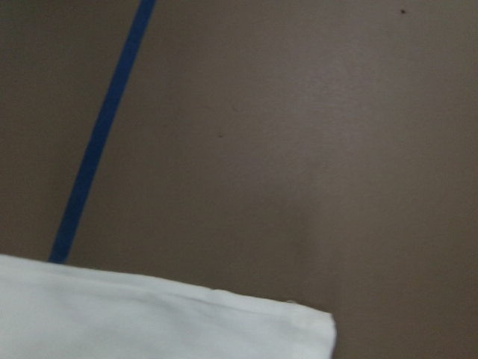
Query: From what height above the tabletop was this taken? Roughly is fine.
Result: ~213 millimeters
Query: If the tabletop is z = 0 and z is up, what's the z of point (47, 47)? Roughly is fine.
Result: ~0 millimeters
